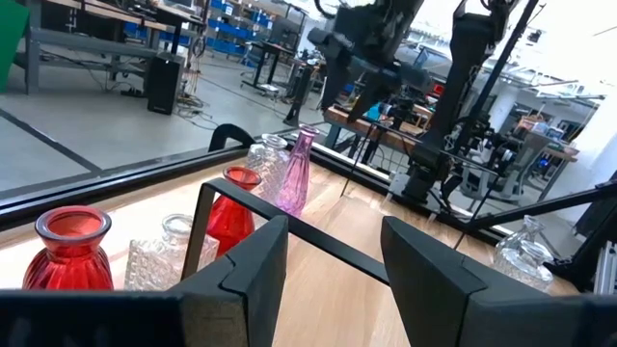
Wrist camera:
Between pixel (129, 117) and pixel (417, 212), which is further from where the shot was taken? Reply in plain English.
Out of pixel (417, 212) and pixel (129, 117), the one further from the camera is pixel (129, 117).
distance pixel (558, 29) and pixel (96, 56)
A rough figure will do. Reply in plain English.
The straight-line distance between pixel (558, 29) and pixel (96, 56) is 5.1 m.
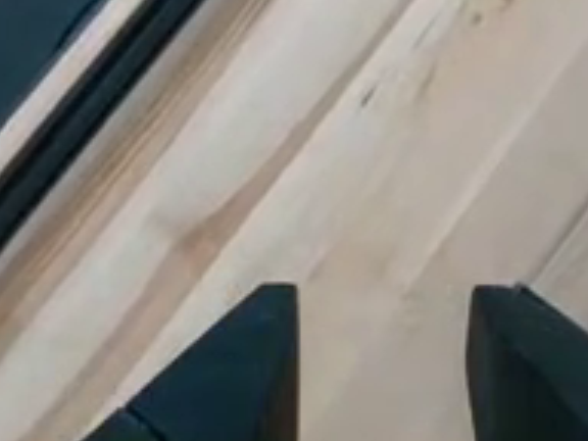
Between pixel (75, 411) and pixel (176, 384), which is further from where the shot was taken? Reply in plain English.
Out of pixel (176, 384) and pixel (75, 411), the one further from the camera is pixel (75, 411).
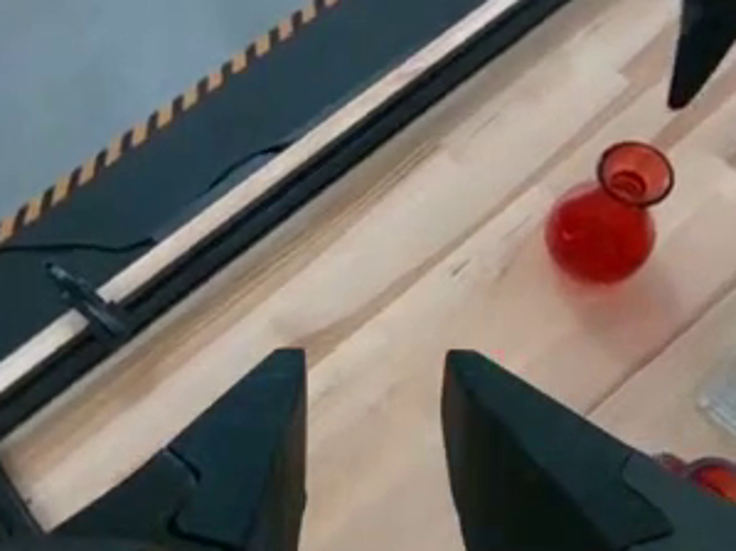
Between pixel (557, 75) and pixel (252, 67), which is further from where the shot was taken? Reply in plain English.
Out of pixel (252, 67) and pixel (557, 75), the one further from the camera is pixel (252, 67).
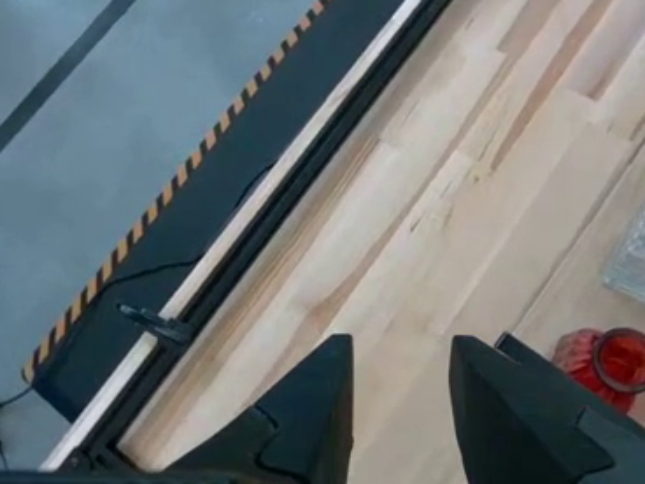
Between pixel (446, 111) and pixel (637, 346), which is further from where the shot was taken? Reply in plain English.
Out of pixel (637, 346) and pixel (446, 111), the one further from the camera is pixel (446, 111).
